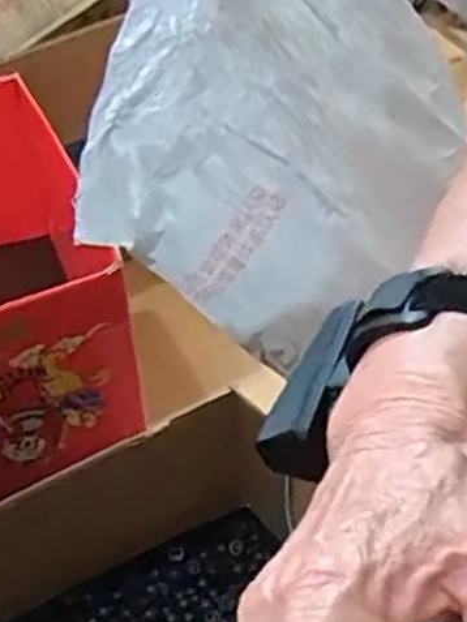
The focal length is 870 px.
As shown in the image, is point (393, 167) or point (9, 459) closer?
point (393, 167)

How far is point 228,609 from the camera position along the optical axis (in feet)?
2.342

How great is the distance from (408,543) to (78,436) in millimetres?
573

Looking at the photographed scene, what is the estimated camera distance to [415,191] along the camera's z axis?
2.147ft

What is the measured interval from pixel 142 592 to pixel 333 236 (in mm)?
360

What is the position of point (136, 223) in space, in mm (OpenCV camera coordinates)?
(-62, -54, 555)

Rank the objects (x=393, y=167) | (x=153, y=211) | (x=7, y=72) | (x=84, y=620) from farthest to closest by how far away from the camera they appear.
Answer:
1. (x=7, y=72)
2. (x=84, y=620)
3. (x=393, y=167)
4. (x=153, y=211)

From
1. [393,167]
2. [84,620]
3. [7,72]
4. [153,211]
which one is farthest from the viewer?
[7,72]

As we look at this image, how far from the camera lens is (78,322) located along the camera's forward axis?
0.677 metres

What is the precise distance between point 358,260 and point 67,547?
1.095ft

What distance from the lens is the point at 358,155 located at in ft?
2.009

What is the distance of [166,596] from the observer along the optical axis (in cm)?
72.8

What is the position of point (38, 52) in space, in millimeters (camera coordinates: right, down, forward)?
(-213, -277, 968)

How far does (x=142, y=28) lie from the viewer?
506mm

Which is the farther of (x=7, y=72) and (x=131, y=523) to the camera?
(x=7, y=72)

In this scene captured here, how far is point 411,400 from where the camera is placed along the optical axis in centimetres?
26.0

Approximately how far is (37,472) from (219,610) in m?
0.201

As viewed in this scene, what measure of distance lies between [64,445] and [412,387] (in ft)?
1.748

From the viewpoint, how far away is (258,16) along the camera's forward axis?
1.788 feet

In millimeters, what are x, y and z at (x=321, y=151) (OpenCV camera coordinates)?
(53, -95, 557)

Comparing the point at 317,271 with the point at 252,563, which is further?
the point at 252,563

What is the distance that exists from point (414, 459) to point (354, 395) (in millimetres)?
48

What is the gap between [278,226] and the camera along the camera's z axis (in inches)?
21.90
